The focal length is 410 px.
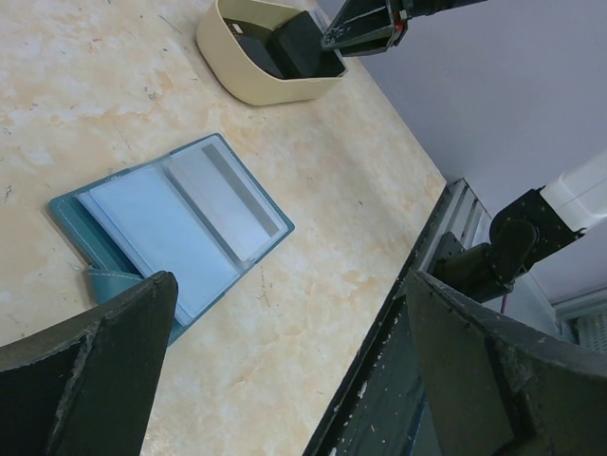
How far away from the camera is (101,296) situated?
21.0 cm

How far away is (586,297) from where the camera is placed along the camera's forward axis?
2.417 ft

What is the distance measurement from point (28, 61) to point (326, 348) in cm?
28.8

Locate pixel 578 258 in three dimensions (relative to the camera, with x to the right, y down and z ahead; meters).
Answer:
(0.484, 0.054, 0.733)

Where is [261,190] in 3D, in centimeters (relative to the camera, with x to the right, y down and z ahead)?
(-3.5, -3.1, 33.7)

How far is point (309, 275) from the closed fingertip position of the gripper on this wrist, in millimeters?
200

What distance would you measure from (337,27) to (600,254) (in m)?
0.601

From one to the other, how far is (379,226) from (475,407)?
0.382 meters

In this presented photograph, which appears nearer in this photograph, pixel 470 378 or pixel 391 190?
pixel 470 378

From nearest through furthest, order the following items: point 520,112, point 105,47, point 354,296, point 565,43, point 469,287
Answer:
point 105,47
point 354,296
point 469,287
point 565,43
point 520,112

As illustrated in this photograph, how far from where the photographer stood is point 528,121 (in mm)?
676

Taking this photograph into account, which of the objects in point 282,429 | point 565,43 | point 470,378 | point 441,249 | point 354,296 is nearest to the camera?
point 470,378

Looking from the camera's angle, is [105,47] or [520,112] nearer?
[105,47]

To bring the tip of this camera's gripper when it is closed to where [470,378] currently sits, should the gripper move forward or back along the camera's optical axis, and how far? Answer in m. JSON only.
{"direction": "back", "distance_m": 0.052}

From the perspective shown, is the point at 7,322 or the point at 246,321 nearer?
the point at 7,322

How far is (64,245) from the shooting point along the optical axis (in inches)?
8.60

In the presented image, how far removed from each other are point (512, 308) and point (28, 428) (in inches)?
26.44

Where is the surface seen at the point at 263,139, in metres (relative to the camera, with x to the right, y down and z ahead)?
(-0.039, -0.085, 0.391)

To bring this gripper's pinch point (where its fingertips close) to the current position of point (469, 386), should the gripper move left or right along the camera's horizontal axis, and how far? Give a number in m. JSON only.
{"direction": "right", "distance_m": 0.044}

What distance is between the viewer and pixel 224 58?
1.192ft

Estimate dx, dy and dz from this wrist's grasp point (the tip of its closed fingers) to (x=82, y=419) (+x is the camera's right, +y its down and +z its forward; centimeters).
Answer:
(-4.0, 2.0, -6.7)

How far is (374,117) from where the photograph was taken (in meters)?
0.607

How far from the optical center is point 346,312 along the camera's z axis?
0.360m

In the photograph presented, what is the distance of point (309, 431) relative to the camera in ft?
0.903

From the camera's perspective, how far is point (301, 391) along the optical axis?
0.938 feet

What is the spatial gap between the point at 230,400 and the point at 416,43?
660 mm

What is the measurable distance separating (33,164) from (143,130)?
8.4cm
